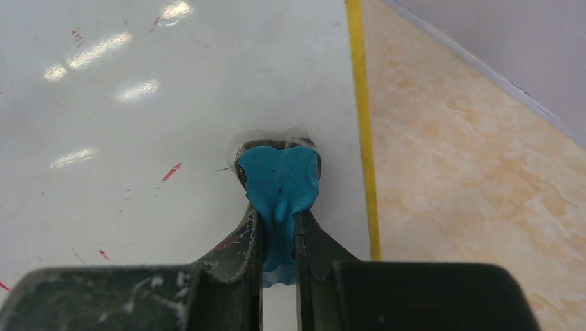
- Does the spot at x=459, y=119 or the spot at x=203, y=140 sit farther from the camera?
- the spot at x=459, y=119
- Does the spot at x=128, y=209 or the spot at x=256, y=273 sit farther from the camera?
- the spot at x=128, y=209
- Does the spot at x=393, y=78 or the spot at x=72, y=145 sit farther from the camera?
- the spot at x=393, y=78
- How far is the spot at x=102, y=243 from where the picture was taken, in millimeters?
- 142 mm
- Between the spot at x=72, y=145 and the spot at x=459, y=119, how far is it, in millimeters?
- 371 mm
